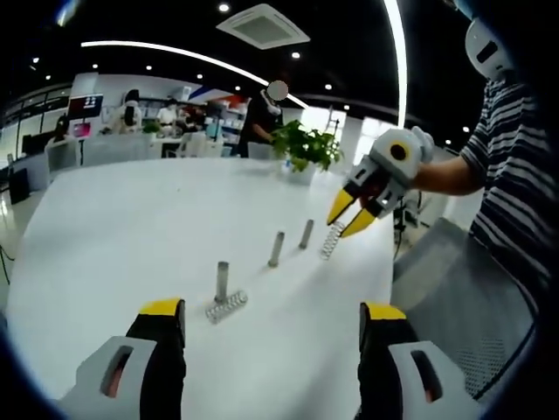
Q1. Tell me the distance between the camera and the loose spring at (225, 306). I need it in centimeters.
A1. 19.0 cm

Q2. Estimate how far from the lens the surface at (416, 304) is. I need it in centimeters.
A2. 23.8 cm

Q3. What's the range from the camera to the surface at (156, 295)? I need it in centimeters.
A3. 17.3 cm

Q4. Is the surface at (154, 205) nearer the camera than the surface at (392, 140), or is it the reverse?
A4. the surface at (392, 140)

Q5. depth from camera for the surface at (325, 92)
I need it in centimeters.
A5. 382.0 cm

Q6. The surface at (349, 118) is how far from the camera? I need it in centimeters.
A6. 410.9 cm

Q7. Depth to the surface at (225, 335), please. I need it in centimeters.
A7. 15.7 cm

